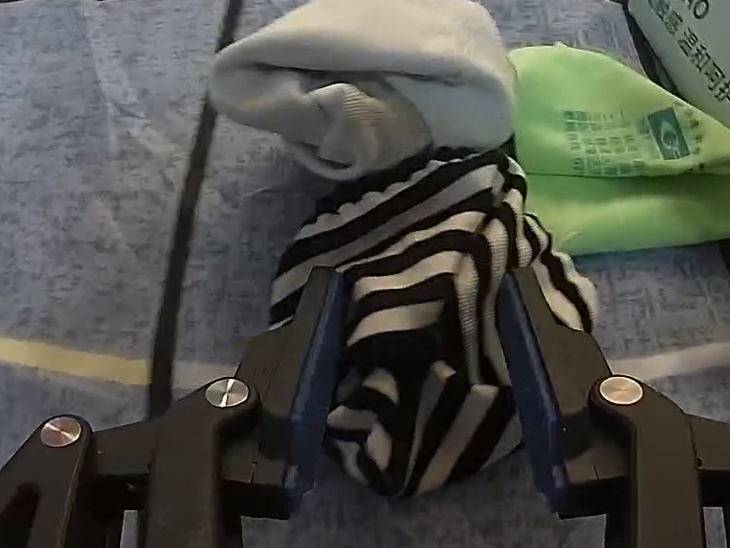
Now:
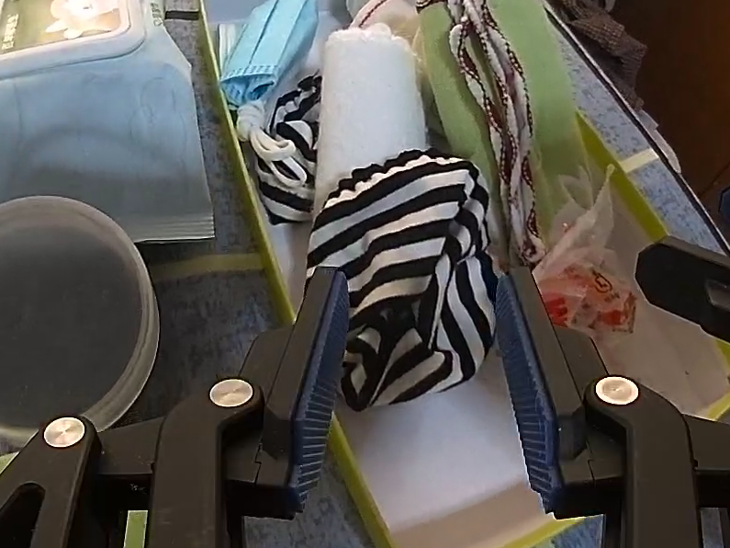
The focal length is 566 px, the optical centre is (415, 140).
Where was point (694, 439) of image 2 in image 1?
on the gripper
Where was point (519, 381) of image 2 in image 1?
on the gripper
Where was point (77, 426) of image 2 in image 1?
on the gripper
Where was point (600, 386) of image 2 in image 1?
on the gripper
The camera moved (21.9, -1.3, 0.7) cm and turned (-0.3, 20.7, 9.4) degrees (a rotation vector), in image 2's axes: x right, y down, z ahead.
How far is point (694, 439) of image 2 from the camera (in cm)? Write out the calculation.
In image 1: it moves with the camera, so can't triangulate
Depth by eye ~ 7.0 cm
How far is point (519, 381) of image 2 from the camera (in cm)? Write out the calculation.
In image 1: it moves with the camera, so can't triangulate
Depth by eye ~ 9.4 cm
